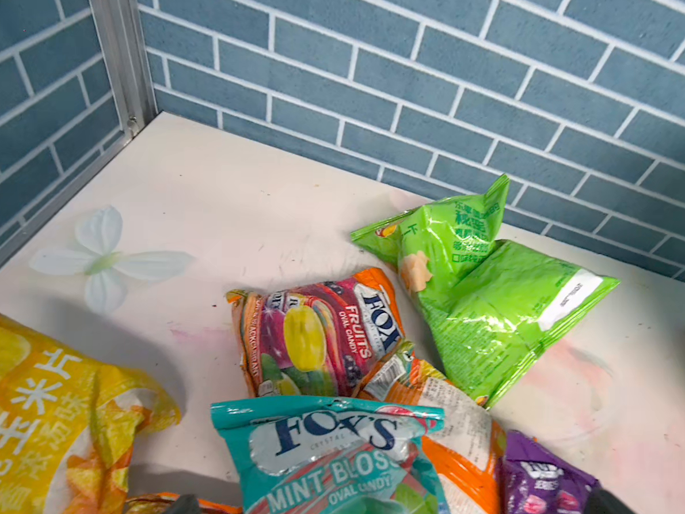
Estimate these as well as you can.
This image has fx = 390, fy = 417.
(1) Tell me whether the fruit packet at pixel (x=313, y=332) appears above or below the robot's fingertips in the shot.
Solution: Above
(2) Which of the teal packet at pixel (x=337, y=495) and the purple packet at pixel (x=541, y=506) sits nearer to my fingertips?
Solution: The teal packet
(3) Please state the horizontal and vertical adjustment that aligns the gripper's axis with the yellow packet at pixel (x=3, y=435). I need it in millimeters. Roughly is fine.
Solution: Left by 181 mm, down by 53 mm
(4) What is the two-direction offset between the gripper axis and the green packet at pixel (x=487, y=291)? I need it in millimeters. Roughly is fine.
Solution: Right by 76 mm, down by 62 mm
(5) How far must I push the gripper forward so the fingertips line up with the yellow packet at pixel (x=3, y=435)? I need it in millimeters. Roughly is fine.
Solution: About 67 mm
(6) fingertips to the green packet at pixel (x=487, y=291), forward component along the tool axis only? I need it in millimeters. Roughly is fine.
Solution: About 211 mm
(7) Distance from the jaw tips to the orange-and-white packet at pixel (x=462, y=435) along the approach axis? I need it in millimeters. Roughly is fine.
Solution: About 132 mm
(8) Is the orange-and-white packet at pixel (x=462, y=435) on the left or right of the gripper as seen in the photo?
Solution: Right
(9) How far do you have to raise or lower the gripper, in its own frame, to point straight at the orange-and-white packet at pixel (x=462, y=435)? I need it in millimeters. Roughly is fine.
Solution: Down by 125 mm
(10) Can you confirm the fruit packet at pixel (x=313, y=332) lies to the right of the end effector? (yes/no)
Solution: No
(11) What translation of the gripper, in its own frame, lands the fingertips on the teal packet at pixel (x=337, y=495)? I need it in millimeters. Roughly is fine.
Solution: Left by 28 mm, down by 90 mm, forward by 65 mm
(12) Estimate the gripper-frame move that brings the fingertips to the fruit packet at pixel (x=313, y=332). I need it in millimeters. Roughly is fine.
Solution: Left by 60 mm, down by 76 mm, forward by 178 mm
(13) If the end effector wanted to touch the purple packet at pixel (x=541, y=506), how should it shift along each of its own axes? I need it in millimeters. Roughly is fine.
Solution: Right by 97 mm, down by 151 mm, forward by 100 mm
